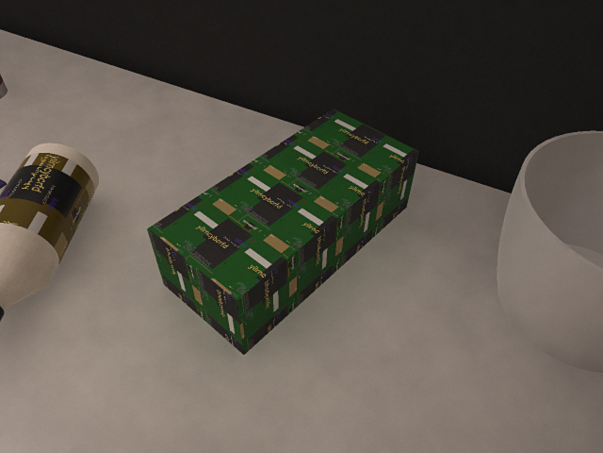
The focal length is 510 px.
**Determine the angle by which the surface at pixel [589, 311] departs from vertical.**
Around 5°

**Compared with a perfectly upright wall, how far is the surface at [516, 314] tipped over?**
Around 15°

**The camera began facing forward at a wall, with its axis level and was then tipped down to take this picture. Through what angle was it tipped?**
Around 46°

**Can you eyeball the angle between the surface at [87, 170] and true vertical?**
Around 21°

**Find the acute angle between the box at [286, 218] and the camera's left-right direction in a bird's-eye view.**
Around 48°

